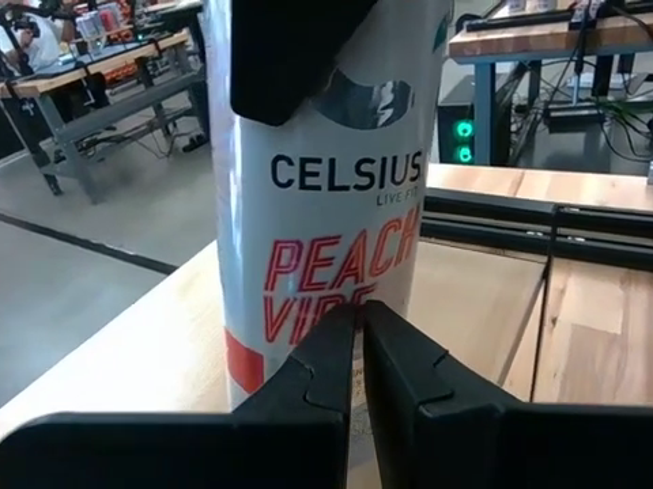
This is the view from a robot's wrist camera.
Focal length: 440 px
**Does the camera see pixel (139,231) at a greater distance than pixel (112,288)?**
Yes.

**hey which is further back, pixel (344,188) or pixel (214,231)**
Pixel (214,231).

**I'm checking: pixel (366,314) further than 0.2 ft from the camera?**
Yes.

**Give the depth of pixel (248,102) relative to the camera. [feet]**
0.3 ft.

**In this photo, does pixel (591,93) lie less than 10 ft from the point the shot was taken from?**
Yes.

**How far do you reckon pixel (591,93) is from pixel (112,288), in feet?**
8.4 ft.

